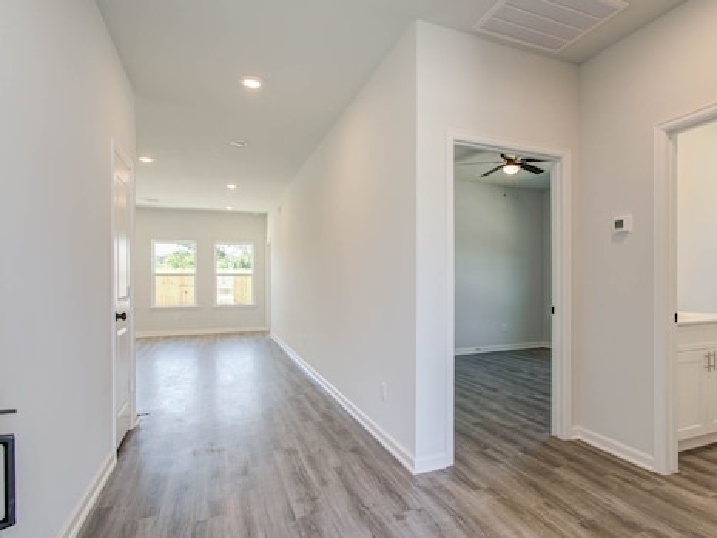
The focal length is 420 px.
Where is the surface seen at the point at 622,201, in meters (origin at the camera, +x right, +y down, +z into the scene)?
(1.85, -0.47, 2.74)

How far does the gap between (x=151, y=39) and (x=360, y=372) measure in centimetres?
294

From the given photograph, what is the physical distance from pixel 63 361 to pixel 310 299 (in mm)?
3619

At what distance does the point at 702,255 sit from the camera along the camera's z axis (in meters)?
3.52

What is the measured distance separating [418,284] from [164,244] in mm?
8780

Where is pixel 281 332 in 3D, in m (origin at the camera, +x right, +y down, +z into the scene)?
(-1.42, 1.23, 8.22)

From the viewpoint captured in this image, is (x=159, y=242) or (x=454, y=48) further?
(x=159, y=242)

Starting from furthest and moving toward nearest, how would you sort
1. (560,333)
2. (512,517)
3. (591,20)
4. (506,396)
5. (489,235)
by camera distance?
1. (489,235)
2. (506,396)
3. (560,333)
4. (591,20)
5. (512,517)

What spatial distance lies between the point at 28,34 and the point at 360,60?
2.07 meters

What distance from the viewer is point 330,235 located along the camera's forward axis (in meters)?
4.67

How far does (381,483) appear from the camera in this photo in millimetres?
2516

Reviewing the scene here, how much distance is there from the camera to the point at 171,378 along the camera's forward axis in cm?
572

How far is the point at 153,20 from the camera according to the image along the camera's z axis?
9.56 ft

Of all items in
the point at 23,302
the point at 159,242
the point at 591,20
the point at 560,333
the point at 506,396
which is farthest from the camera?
the point at 159,242

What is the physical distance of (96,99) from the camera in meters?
2.72

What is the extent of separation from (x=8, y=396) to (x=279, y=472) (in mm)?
1614

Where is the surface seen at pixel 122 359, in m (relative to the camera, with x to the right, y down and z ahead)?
(-1.79, 0.71, 3.44)

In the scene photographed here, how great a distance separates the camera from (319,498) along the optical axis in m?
2.39

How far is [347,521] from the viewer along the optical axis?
6.99ft

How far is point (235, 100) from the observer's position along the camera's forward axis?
4115 mm

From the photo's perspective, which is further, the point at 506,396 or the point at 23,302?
the point at 506,396

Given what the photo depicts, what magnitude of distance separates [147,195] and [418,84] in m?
7.27

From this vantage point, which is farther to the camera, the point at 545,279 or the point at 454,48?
the point at 545,279
